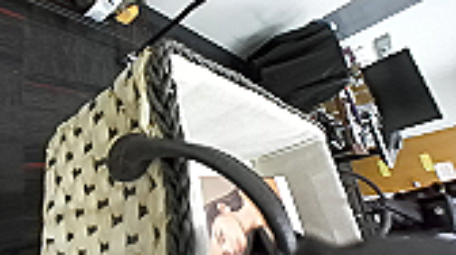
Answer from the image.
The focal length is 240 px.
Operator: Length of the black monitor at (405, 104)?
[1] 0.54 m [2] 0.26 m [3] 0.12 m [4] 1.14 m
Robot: [1]
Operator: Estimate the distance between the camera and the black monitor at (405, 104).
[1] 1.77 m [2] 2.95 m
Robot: [1]
